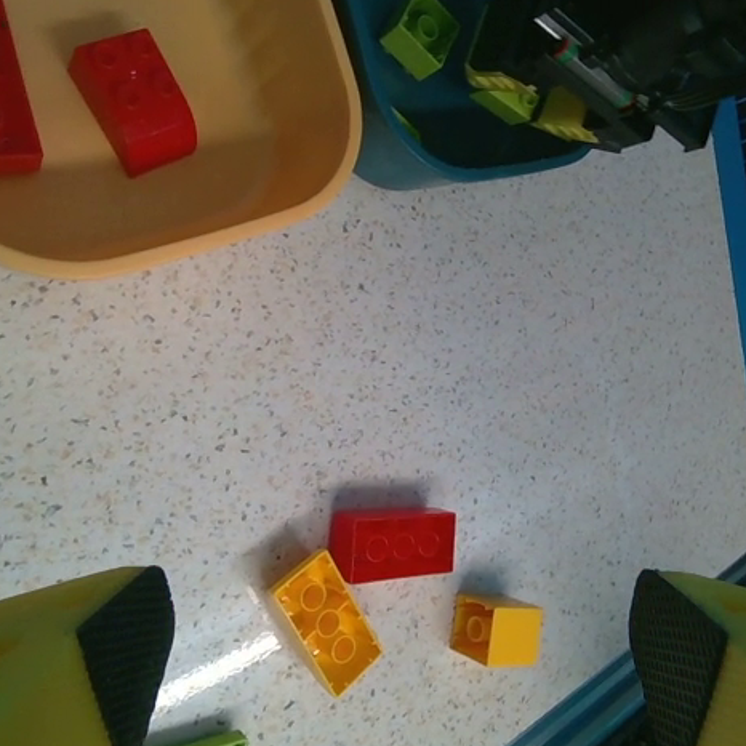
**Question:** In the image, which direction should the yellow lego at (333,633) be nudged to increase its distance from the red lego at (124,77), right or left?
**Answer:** right

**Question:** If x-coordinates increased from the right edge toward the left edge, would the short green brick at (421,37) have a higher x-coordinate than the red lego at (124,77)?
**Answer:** no

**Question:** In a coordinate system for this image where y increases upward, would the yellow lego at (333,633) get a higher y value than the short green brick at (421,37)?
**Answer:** no

